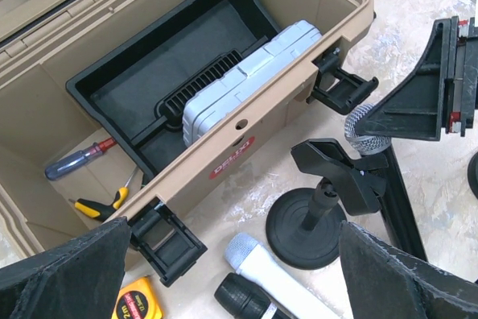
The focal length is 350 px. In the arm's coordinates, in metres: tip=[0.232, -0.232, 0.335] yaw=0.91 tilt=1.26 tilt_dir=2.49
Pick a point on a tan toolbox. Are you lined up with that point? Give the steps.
Tan toolbox: at (10, 31)
Where the gripper would land if lowered vertically: (255, 288)
Error right in the picture ≈ -0.252 m
Error up in the picture ≈ 0.243 m
Picture right, in the arm's axes = (cos(yaw), sin(yaw)) = (cos(0.91), sin(0.91)) = (0.614, 0.790)
Picture up, in the arm's axes = (-sin(yaw), cos(yaw)) = (-0.790, 0.614)
Move = error right × picture right + error up × picture up = -0.252 × (0.614, 0.790) + 0.243 × (-0.790, 0.614) = (-0.347, -0.050) m
New position = tip + move = (0.232, -0.232) + (-0.347, -0.050) = (-0.115, -0.282) m
Length of the move = √((-0.347)² + (-0.050)²) = 0.351 m
Lined up (within 0.02 m)? 0.351 ≥ 0.02, so no
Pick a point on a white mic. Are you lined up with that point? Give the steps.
White mic: at (251, 260)
Where the gripper would land if lowered vertically: (255, 288)
Error right in the picture ≈ -0.005 m
Error up in the picture ≈ 0.031 m
Picture right, in the arm's axes = (cos(yaw), sin(yaw)) = (cos(0.91), sin(0.91)) = (0.614, 0.790)
Picture up, in the arm's axes = (-sin(yaw), cos(yaw)) = (-0.790, 0.614)
Move = error right × picture right + error up × picture up = -0.005 × (0.614, 0.790) + 0.031 × (-0.790, 0.614) = (-0.028, 0.015) m
New position = tip + move = (0.232, -0.232) + (-0.028, 0.015) = (0.204, -0.217) m
Length of the move = √((-0.028)² + 0.015²) = 0.032 m
Lined up (within 0.02 m)? 0.032 ≥ 0.02, so no
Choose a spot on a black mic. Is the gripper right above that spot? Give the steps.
Black mic: at (241, 296)
Where the gripper would land if lowered vertically: (255, 288)
Error right in the picture ≈ -0.016 m
Error up in the picture ≈ -0.010 m
Picture right, in the arm's axes = (cos(yaw), sin(yaw)) = (cos(0.91), sin(0.91)) = (0.614, 0.790)
Picture up, in the arm's axes = (-sin(yaw), cos(yaw)) = (-0.790, 0.614)
Move = error right × picture right + error up × picture up = -0.016 × (0.614, 0.790) + (-0.010) × (-0.790, 0.614) = (-0.002, -0.019) m
New position = tip + move = (0.232, -0.232) + (-0.002, -0.019) = (0.230, -0.251) m
Length of the move = √((-0.002)² + (-0.019)²) = 0.019 m
Lined up (within 0.02 m)? 0.019 < 0.02, so yes
